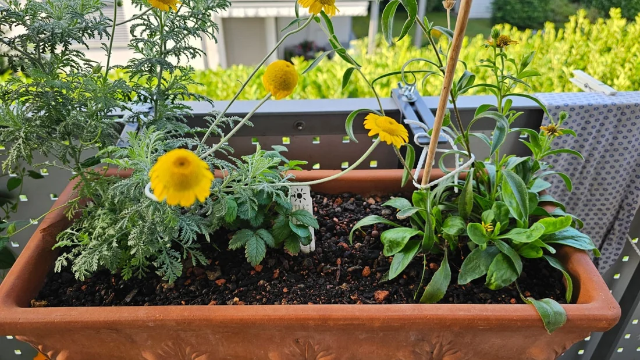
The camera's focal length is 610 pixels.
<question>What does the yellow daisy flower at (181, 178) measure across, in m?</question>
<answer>0.045 m.</answer>
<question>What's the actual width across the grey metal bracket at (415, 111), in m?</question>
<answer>0.034 m.</answer>
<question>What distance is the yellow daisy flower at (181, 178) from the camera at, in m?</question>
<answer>0.435 m.</answer>
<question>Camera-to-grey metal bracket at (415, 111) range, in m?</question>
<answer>0.691 m.</answer>
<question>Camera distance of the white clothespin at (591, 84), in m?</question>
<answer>0.762 m.</answer>
